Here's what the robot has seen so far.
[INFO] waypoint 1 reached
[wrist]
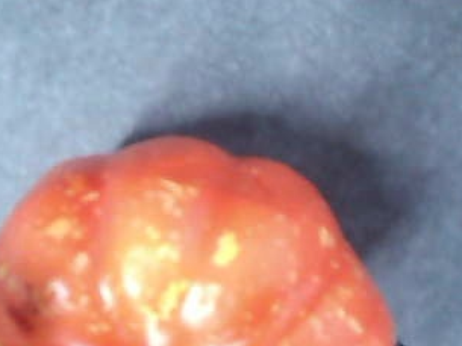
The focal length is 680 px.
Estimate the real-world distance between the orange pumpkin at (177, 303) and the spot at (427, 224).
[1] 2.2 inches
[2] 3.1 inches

2

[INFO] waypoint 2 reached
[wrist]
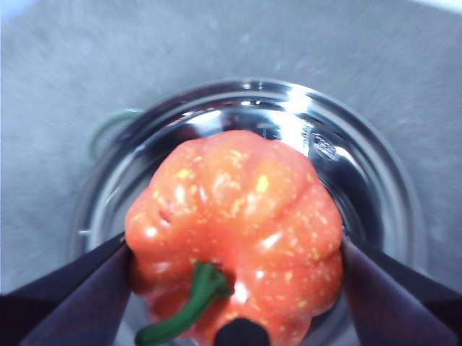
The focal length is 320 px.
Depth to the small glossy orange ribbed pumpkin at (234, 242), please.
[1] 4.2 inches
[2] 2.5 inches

1

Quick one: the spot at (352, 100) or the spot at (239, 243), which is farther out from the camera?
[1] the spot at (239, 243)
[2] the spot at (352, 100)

2

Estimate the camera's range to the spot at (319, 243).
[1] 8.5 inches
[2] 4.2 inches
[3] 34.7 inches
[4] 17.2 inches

2

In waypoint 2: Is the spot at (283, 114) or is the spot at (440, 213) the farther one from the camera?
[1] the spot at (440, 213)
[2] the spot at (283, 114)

1

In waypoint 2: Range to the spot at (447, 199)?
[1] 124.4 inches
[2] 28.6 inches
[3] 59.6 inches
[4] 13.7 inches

4

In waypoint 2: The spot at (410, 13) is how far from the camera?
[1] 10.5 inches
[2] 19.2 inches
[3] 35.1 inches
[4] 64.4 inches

2

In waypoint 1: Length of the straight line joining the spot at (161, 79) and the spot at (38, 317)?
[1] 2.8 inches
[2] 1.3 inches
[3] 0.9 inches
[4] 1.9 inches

1

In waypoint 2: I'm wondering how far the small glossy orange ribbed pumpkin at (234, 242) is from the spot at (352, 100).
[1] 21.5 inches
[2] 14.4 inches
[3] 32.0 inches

2

